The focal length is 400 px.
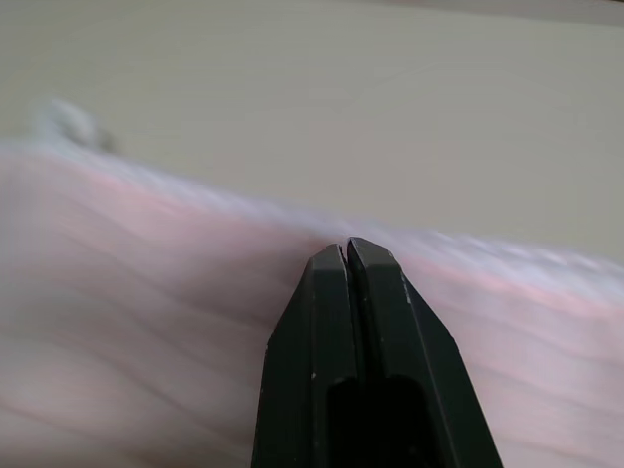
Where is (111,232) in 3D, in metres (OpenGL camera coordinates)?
(-0.052, 0.000, -0.102)

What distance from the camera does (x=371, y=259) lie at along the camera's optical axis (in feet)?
0.257

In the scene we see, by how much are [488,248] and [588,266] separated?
0.025 meters

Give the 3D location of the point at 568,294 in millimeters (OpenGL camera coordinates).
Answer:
(60, -14, -94)

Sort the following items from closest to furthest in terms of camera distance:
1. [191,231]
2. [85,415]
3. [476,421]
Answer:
[476,421]
[85,415]
[191,231]

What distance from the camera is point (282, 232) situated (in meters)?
0.101

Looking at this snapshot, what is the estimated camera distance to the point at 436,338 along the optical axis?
2.53 inches

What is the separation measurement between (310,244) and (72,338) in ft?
0.189

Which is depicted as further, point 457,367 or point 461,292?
point 461,292

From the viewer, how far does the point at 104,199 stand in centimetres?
10.5

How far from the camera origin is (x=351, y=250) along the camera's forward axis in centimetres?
7.8

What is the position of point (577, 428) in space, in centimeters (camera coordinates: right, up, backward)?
(5.6, -4.1, -8.4)

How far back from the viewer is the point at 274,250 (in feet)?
0.324

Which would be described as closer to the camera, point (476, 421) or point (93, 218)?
point (476, 421)

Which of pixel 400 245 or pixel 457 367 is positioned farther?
pixel 400 245

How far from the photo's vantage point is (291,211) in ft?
0.347

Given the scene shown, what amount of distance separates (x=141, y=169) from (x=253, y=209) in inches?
1.50

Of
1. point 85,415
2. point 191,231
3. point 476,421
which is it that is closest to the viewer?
point 476,421

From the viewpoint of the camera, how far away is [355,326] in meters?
0.068

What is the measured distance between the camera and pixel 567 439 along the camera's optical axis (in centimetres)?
8.4

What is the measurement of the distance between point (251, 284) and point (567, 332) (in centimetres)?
7.3

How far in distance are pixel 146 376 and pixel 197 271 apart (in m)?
0.026

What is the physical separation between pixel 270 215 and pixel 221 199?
0.048 ft
